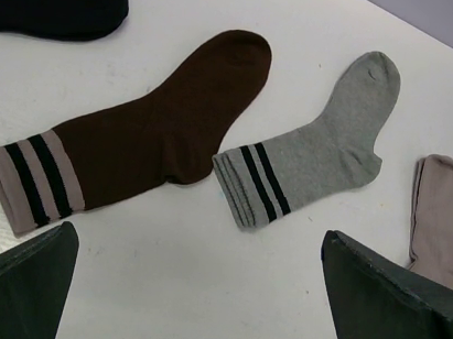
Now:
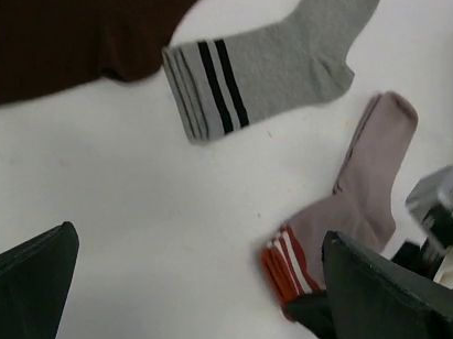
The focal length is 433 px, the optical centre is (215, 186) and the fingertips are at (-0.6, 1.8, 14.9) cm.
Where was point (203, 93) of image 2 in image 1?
[248, 188]
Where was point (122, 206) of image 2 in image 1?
[184, 287]
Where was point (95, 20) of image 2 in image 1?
[158, 139]
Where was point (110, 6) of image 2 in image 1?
[170, 127]
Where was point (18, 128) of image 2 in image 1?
[102, 226]
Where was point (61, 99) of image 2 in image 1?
[134, 202]
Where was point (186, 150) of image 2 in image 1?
[237, 236]
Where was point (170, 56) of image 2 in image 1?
[218, 161]
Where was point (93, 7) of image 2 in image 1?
[156, 129]
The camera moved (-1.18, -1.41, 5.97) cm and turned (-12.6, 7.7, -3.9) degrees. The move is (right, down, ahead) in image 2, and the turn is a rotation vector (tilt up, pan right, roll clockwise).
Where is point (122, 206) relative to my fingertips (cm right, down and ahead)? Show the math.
Match in image 1: (184, 287)
Lens distortion: small
Corrected for the turn = (184, 287) rotated by (12.6, -7.7, 3.9) degrees = (122, 187)
Shift in y = 187 - 206 = -19 px
Pixels from centre = 187 - 186 = 1 px
Depth = (focal length * move down - pixels from centre * move ahead) / shift = (433 * (-1.41) - 1 * 5.97) / (-19) = (-610.53 - 5.97) / (-19) = -616.5 / (-19) = 32.4 cm
Right of the camera = (x - centre x) * depth / focal length = (122 - 215) * 32.4 / 433 = -7.0 cm
Down from the camera = (y - centre y) * depth / focal length = (206 - 186) * 32.4 / 433 = 1.5 cm
From the fingertips = (right, down, depth) - fingertips = (-7.0, 1.5, 32.4) - (-0.6, 1.8, 14.9) = (-6.4, -0.3, 17.5) cm
Would closing now pinch that exact spot? no
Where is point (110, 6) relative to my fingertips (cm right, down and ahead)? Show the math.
Match in image 1: (170, 127)
Lens distortion: small, but the parallax is too slight for a reliable depth
Depth ~ 31.3 cm
Right of the camera ~ -7.6 cm
Down from the camera ~ -13.2 cm
From the fingertips = (right, down, depth) - fingertips = (-7.6, -13.2, 31.3) - (-0.6, 1.8, 14.9) = (-7.0, -15.0, 16.4) cm
Would closing now pinch that exact spot? no
